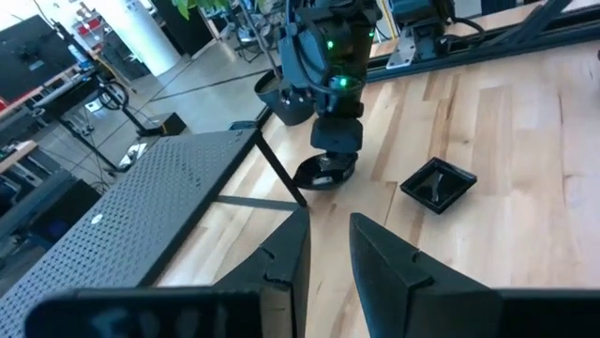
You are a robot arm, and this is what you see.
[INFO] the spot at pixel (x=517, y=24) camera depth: 53 centimeters.
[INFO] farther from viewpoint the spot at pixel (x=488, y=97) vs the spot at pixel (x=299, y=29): The spot at pixel (x=488, y=97).
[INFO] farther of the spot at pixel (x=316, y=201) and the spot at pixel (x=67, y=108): The spot at pixel (x=67, y=108).
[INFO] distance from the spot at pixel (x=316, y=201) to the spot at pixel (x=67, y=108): 319 centimeters.
